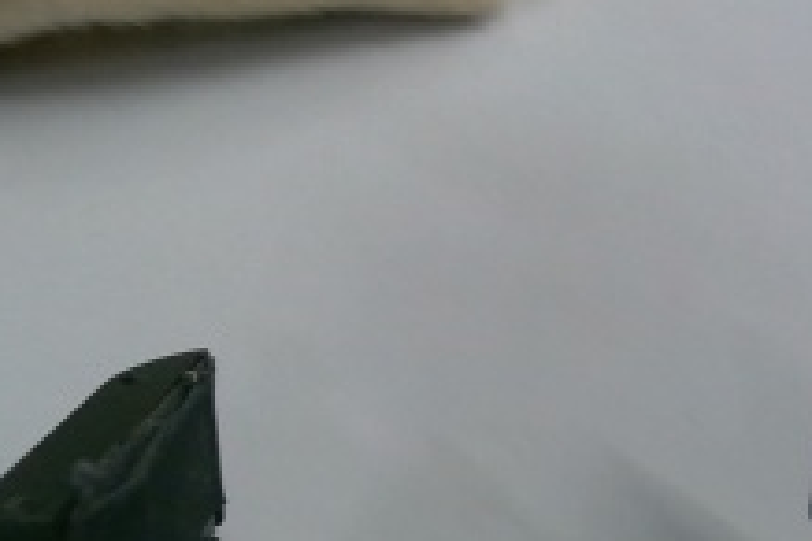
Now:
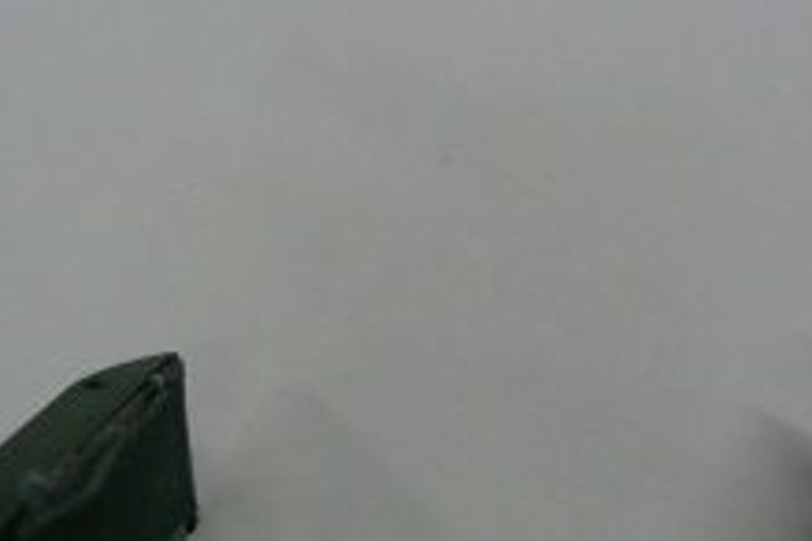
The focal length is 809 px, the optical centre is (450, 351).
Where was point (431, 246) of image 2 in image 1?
[689, 517]
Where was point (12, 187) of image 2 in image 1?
[285, 407]
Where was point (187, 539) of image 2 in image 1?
on the gripper
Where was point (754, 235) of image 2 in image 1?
out of view
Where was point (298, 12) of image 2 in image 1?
[548, 240]
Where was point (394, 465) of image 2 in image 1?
out of view
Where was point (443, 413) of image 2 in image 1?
out of view
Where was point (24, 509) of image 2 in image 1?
on the gripper
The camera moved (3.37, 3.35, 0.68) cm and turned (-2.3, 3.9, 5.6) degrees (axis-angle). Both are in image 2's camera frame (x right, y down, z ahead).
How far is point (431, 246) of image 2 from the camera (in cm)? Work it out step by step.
In image 1: (689, 517)
Lens distortion: small
Corrected for the turn = (689, 517) rotated by (2.3, -3.9, -5.6) degrees = (642, 460)
Parallax in y = 460 - 246 = 214 px
Pixels from centre = 460 - 351 = 109 px
Depth = (focal length * move down - pixels from centre * move ahead) / parallax = (809 * 3.35 - 109 * 0.68) / 214 = (2710.15 - 74.12) / 214 = 2636.03 / 214 = 12.3 cm
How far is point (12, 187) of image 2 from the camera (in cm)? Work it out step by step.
In image 1: (285, 407)
Lens distortion: small
Corrected for the turn = (285, 407) rotated by (2.3, -3.9, -5.6) degrees = (232, 394)
Parallax in x = 232 - 12 = 220 px
Pixels from centre = 232 - 450 = -218 px
Depth = (focal length * move right - pixels from centre * move ahead) / parallax = (809 * 3.37 - (-218) * 0.68) / 220 = (2726.33 - (-148.24)) / 220 = 2874.57 / 220 = 13.1 cm
